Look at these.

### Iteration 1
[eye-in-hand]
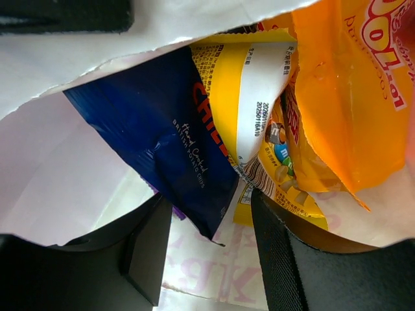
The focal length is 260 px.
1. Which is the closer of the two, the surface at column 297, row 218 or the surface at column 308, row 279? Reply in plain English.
I'd say the surface at column 308, row 279.
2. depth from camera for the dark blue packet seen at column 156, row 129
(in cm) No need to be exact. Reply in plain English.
Maybe 12cm.

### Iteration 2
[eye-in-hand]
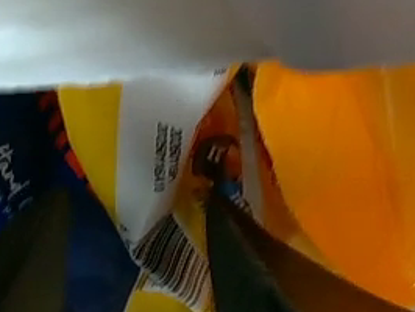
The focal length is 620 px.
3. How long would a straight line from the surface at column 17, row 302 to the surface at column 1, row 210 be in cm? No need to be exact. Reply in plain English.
About 5cm.
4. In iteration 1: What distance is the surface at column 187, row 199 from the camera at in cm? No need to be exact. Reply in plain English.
15cm from the camera.
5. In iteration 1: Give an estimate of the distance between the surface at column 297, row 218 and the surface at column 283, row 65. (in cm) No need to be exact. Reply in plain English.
The distance is about 6cm.
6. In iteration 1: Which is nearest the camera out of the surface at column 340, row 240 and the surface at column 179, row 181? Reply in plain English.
Looks like the surface at column 340, row 240.
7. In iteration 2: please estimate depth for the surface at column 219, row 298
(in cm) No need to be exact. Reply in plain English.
The surface at column 219, row 298 sits about 12cm away.
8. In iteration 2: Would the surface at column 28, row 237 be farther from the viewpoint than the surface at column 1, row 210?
No.
